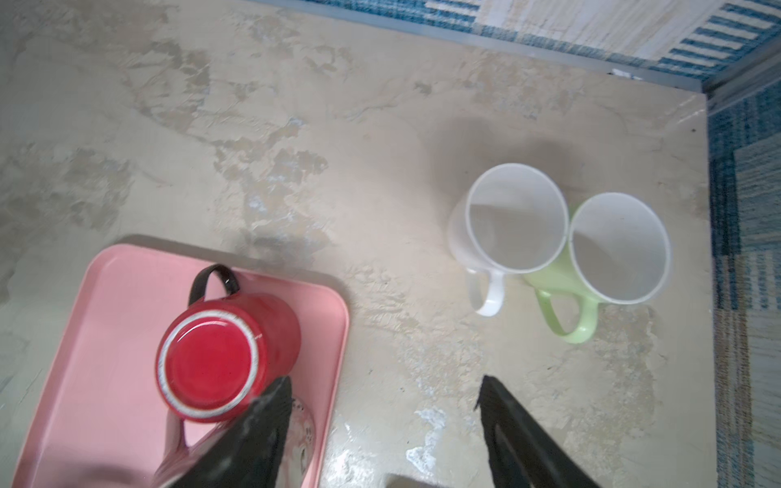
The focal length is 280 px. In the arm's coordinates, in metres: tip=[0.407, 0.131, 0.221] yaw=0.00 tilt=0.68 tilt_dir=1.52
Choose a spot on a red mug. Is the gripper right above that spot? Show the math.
Red mug: pixel (232, 344)
Going straight down, the gripper lands at: (375, 334)
Gap right in the picture ≈ -0.106 m
Gap up in the picture ≈ 0.002 m
Picture right, in the arm's axes = (cos(yaw), sin(yaw)) = (cos(0.00), sin(0.00)) = (1.000, 0.000)
Picture up, in the arm's axes = (-sin(yaw), cos(yaw)) = (0.000, 1.000)
Move = gap right * picture right + gap up * picture up = -0.106 * (1.000, 0.000) + 0.002 * (0.000, 1.000) = (-0.106, 0.002) m
Goal = tip + move = (0.407, 0.131) + (-0.106, 0.002) = (0.301, 0.133) m
Distance to move = sqrt((-0.106)^2 + 0.002^2) = 0.106 m
Lined up (within 0.02 m)? 0.106 >= 0.02, so no
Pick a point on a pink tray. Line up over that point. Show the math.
Pink tray: pixel (93, 443)
Going straight down, the gripper lands at: (375, 334)
Gap right in the picture ≈ -0.268 m
Gap up in the picture ≈ -0.091 m
Picture right, in the arm's axes = (cos(yaw), sin(yaw)) = (cos(0.00), sin(0.00)) = (1.000, 0.000)
Picture up, in the arm's axes = (-sin(yaw), cos(yaw)) = (0.000, 1.000)
Move = gap right * picture right + gap up * picture up = -0.268 * (1.000, 0.000) + (-0.091) * (0.000, 1.000) = (-0.268, -0.091) m
Goal = tip + move = (0.407, 0.131) + (-0.268, -0.091) = (0.139, 0.040) m
Distance to move = sqrt((-0.268)^2 + (-0.091)^2) = 0.283 m
Lined up before moving (within 0.02 m)? 0.283 >= 0.02, so no
